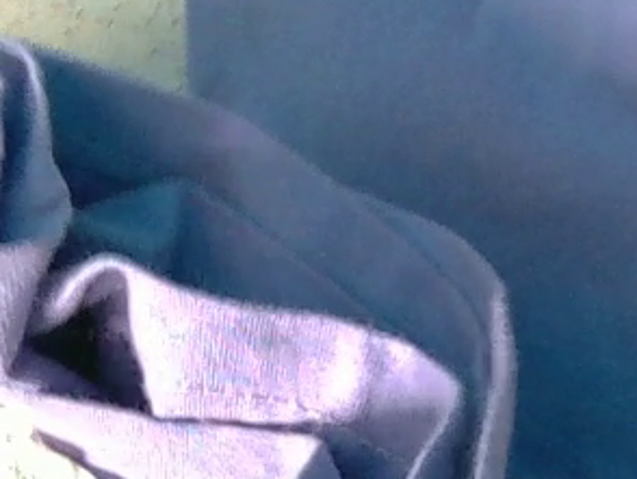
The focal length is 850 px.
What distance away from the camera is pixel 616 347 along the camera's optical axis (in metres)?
0.186

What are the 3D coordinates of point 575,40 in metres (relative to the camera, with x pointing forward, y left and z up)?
(0.208, -0.063, 0.049)

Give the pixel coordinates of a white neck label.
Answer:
(40, 471)

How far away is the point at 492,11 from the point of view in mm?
227

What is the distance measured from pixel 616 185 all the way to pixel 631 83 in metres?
0.024

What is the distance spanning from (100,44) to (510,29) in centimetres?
20.0

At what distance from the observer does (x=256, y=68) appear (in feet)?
0.938

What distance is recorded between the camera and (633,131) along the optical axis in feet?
0.634

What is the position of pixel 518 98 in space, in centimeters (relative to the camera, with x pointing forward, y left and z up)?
(21.6, -5.1, 3.5)

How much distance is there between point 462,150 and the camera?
0.734ft

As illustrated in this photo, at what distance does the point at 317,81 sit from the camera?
266mm

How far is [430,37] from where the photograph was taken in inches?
9.43

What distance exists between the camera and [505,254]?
0.210 metres
